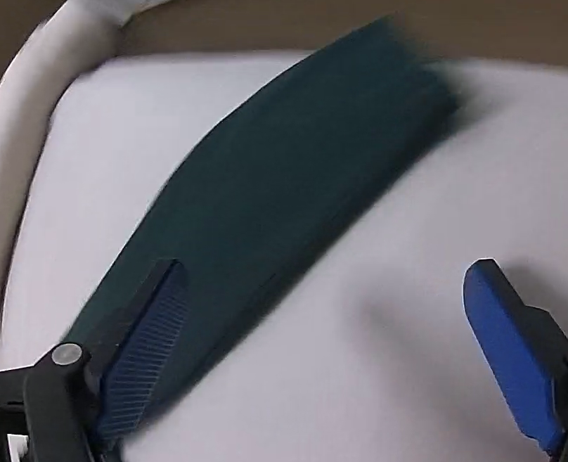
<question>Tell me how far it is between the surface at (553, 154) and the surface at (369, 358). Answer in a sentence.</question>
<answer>That's roughly 4.4 in.</answer>
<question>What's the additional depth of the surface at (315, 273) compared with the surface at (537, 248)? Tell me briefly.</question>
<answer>By about 2.8 in.</answer>
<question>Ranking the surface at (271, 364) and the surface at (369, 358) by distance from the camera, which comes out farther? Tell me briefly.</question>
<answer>The surface at (271, 364), I'd say.</answer>
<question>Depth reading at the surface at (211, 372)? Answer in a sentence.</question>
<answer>It's roughly 9.5 in from the lens.</answer>
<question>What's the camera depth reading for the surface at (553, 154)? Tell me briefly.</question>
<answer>Approximately 5.5 in.</answer>
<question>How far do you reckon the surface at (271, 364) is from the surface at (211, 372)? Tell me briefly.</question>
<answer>Around 1.9 in, point to point.</answer>
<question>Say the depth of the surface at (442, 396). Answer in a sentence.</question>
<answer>The surface at (442, 396) sits about 5.9 in away.</answer>
